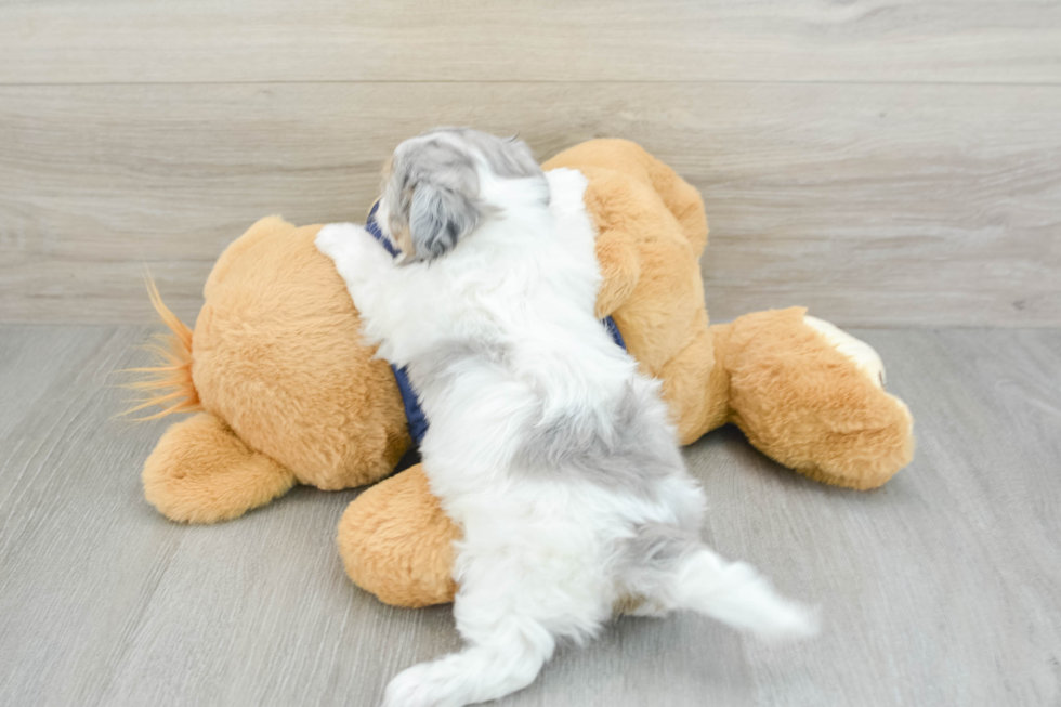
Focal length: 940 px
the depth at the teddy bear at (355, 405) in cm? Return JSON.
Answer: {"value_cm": 54.9}
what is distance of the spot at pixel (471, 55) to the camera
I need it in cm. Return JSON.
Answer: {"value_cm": 64.4}
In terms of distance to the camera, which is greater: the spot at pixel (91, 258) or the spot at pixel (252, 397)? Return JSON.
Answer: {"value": "spot at pixel (91, 258)"}
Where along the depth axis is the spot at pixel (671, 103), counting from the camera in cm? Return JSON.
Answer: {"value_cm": 66.1}
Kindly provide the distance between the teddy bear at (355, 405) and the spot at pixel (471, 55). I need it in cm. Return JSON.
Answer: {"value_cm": 26.0}
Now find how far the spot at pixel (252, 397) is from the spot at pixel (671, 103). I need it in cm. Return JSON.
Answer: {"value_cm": 34.8}
